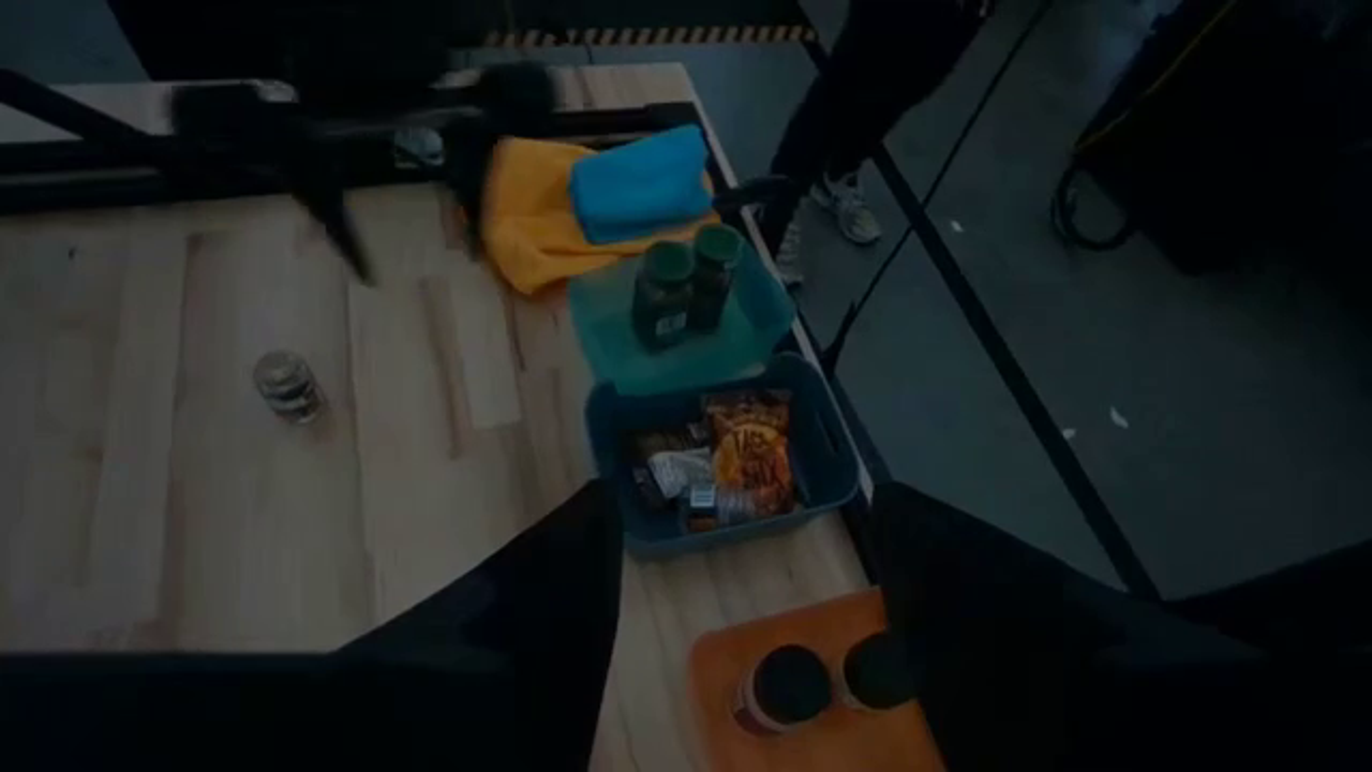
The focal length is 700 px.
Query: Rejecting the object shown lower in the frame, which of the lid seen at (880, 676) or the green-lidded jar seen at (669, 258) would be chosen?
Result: The green-lidded jar.
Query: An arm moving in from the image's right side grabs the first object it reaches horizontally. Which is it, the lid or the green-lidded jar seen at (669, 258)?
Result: The lid.
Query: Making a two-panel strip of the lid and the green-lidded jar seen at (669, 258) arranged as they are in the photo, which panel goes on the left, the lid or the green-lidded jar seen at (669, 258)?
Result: The green-lidded jar.
